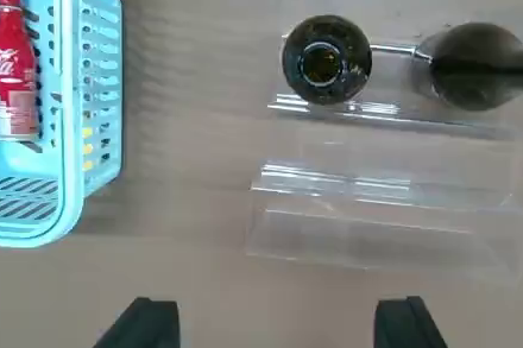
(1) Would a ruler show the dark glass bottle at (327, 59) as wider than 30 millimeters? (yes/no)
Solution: Yes
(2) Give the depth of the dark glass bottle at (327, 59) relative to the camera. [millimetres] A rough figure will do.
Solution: Roughly 341 millimeters
